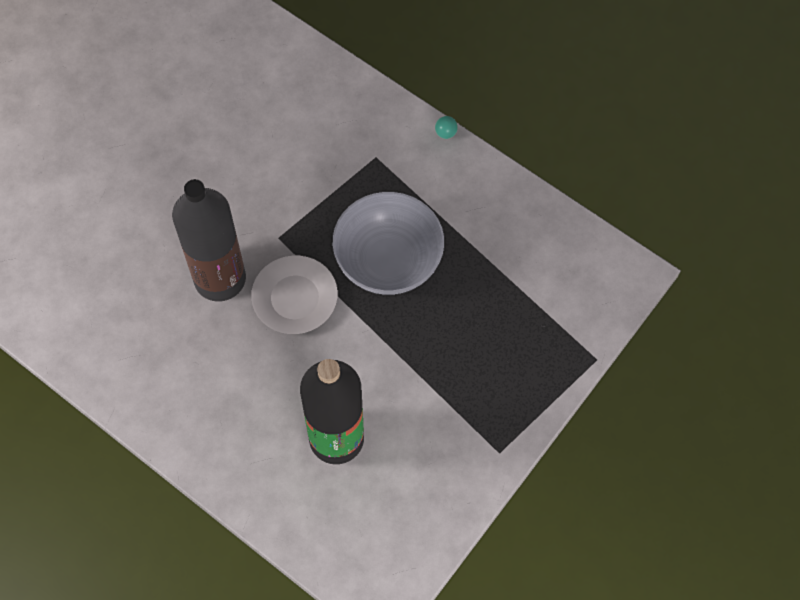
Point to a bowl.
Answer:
[388, 242]

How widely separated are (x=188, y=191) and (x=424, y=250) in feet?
1.515

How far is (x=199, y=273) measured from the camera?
6.623 feet

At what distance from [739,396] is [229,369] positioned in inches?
58.47

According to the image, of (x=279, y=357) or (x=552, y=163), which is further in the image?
(x=552, y=163)

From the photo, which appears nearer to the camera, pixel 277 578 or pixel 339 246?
pixel 339 246

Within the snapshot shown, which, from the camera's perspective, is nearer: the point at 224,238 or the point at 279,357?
the point at 224,238

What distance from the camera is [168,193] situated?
7.193 ft

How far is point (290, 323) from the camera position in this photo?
2.086m

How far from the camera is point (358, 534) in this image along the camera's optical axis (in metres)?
1.957

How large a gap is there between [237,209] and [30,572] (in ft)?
3.859

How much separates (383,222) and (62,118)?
60.9 cm

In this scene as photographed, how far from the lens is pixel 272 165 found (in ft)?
7.273

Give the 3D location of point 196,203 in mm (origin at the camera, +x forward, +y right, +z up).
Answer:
(1856, -298, 141)

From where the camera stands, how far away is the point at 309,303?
6.913 feet

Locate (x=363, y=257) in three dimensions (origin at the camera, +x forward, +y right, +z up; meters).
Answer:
(2.141, -0.062, 0.072)

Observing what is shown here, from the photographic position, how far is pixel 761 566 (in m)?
2.894

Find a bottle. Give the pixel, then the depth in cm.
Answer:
[209, 242], 191.3 cm

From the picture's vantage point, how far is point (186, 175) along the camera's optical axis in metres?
2.207
